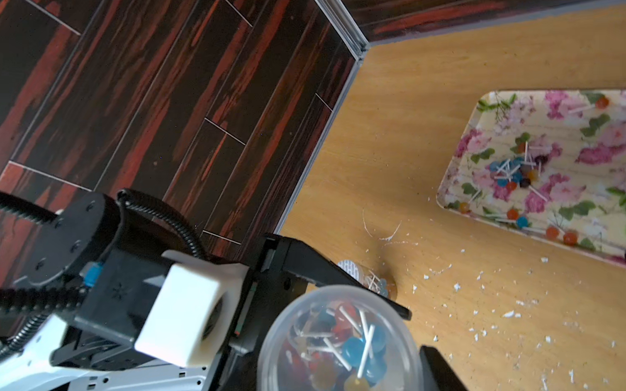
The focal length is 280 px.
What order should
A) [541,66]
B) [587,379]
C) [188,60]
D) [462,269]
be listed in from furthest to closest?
[188,60]
[541,66]
[462,269]
[587,379]

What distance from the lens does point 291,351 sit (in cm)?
8.5

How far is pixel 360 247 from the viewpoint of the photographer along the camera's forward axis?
0.552 m

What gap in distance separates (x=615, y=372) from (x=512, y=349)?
9.3cm

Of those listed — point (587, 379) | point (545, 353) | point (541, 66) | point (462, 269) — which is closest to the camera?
point (587, 379)

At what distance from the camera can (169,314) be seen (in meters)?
0.110

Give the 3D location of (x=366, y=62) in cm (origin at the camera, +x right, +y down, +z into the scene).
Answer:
(15.0, -33.9, 77.0)

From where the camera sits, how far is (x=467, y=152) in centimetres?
46.9

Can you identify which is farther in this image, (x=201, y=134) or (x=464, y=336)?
(x=201, y=134)

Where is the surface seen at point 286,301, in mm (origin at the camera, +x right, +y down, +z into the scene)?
(-15, 61, 170)

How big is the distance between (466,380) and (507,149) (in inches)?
12.82

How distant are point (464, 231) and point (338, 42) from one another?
0.631 m

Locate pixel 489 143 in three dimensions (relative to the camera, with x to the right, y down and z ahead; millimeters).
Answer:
(296, -81, 449)

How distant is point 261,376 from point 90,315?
3.39 inches

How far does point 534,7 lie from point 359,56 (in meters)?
0.441

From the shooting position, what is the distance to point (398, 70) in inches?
26.50

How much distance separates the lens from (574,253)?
32.3 cm

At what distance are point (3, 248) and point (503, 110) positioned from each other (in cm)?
88.4

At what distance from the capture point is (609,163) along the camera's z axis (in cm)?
33.1

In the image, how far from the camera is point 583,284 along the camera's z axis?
30.7cm

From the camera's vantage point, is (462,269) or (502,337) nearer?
(502,337)

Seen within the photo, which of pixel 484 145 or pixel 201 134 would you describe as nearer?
pixel 484 145

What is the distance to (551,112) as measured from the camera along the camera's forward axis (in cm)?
40.0
